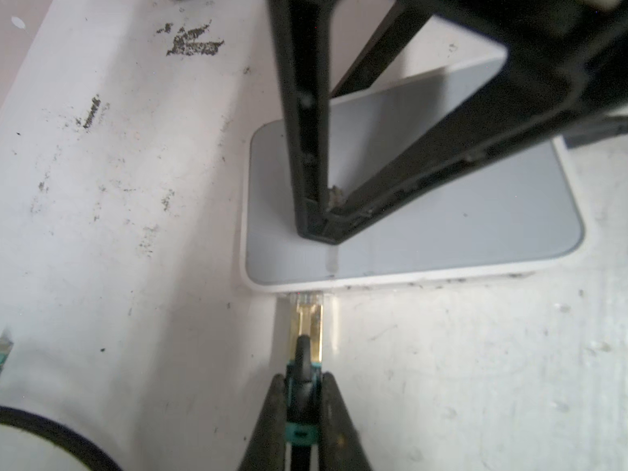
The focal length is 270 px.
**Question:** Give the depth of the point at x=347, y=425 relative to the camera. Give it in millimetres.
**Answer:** 72 mm from the camera.

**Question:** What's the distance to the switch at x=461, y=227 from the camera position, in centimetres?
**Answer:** The camera is 8.9 cm from the switch at x=461, y=227.

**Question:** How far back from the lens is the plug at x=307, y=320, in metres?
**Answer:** 0.093 m, roughly.

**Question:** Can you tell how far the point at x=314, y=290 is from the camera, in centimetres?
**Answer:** The depth is 9.4 cm.

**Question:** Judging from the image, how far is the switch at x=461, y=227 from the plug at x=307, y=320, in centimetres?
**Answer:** roughly 5.7 cm

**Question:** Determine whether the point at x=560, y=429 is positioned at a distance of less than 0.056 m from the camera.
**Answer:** no

